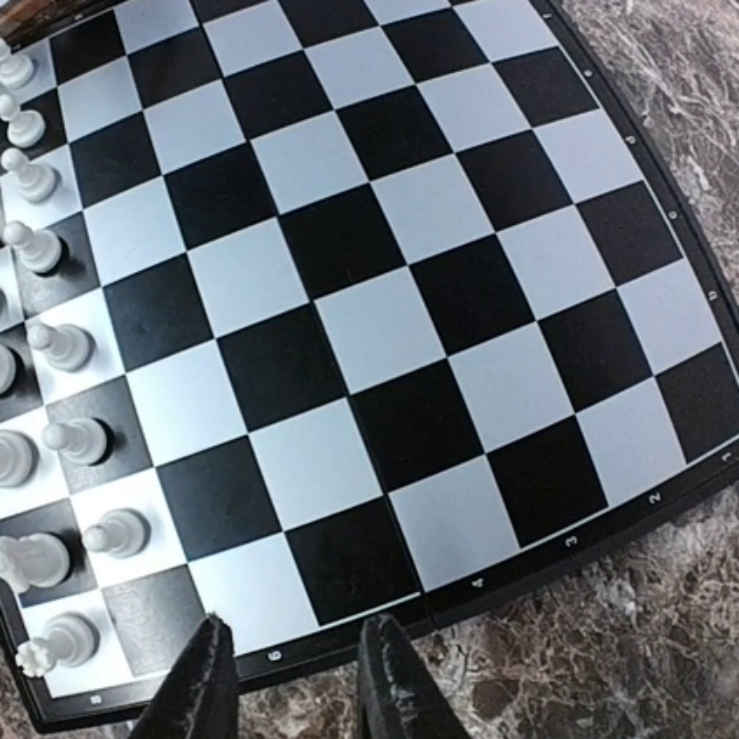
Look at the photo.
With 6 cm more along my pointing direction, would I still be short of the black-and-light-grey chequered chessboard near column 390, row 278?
yes

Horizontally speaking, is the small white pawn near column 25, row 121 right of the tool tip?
no

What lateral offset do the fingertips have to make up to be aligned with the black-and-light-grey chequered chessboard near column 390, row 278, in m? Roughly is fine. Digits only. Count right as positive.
0.03

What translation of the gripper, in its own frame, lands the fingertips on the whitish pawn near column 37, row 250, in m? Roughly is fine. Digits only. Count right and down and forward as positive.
[-0.09, -0.03, 0.12]

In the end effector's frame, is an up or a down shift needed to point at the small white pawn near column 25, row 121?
up

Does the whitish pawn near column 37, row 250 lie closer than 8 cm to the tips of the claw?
no

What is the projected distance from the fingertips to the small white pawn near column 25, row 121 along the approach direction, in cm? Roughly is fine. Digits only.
16

